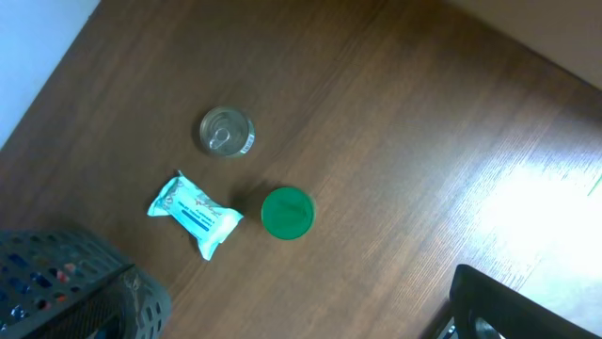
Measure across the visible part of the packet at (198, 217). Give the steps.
Physical size ≈ 12.4 cm
Opposite edges: (162, 190), (225, 238)
Size in the image = √((225 − 162)² + (238 − 190)²) = 79 px
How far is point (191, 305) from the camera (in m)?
0.470
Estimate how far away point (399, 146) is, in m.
0.450
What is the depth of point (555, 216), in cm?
42.0
